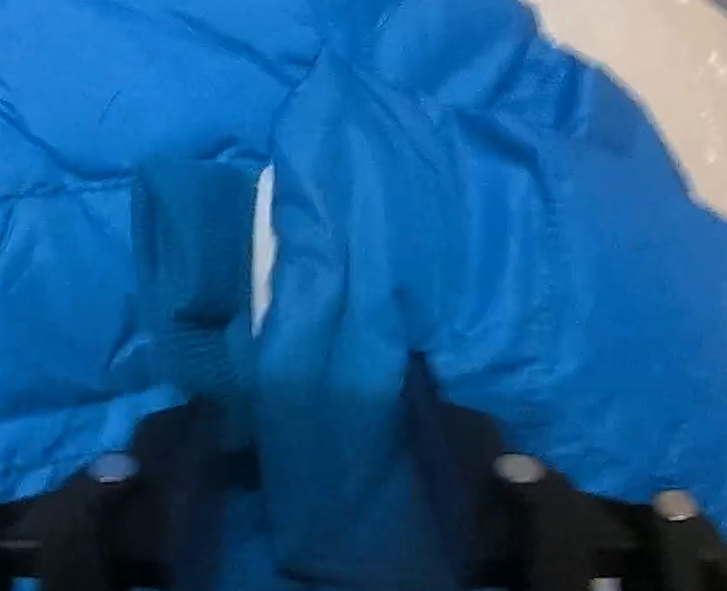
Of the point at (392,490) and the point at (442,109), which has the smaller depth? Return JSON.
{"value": "point at (392,490)"}
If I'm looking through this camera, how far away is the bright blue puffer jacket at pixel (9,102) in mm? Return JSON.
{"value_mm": 103}
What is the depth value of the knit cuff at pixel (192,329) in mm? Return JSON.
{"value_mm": 113}
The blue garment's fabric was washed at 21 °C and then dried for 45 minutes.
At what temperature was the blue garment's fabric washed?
21 °C
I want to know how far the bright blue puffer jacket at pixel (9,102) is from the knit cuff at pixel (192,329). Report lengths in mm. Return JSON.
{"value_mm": 73}
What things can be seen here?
Blue padded garment, dark gripper parts, pale surface
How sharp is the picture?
It is rather soft, and the gripper parts at the bottom are especially blurry.
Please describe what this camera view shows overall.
A shiny blue padded garment fills most of the view, with folds, stitched seams and a ribbed band of darker blue fabric. Dark gripper parts with pale round spots reach in along the bottom. A pale surface shows in the upper right corner.
